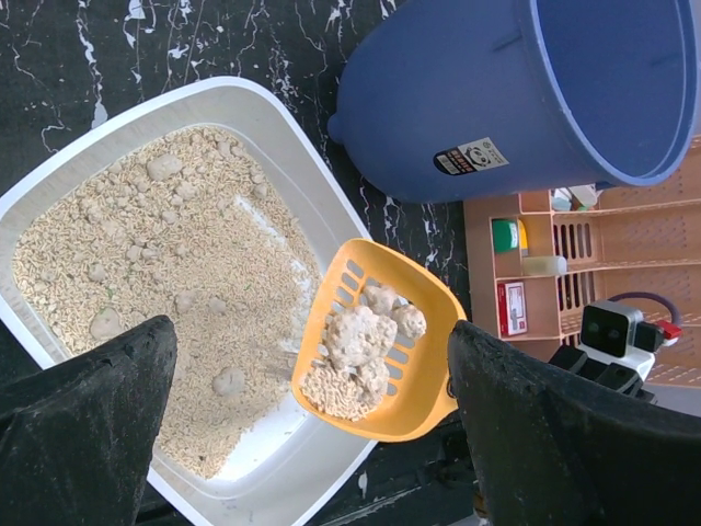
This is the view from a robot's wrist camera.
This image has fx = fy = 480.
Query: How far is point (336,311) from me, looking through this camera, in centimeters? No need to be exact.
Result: Around 27 centimeters.
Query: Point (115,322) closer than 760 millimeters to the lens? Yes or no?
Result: Yes.
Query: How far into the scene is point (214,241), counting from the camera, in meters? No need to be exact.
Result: Around 0.44 meters.
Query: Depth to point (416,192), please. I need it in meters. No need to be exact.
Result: Around 0.50 meters.
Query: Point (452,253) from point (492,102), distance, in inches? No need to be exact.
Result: Around 12 inches.
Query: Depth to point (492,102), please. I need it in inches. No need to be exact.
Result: Around 14 inches.
